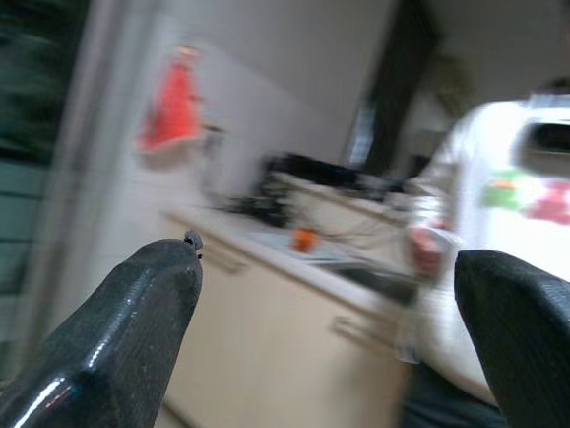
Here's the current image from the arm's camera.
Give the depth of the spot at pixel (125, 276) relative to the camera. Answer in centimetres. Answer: 7.4 cm
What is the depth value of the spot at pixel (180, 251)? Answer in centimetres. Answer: 8.9 cm
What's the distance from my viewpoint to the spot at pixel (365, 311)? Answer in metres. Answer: 1.017 m
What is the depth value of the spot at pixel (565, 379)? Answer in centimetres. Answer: 6.3 cm
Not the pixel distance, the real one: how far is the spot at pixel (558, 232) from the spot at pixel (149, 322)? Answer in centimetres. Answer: 79.1 cm
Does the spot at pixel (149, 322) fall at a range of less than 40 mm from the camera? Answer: nope
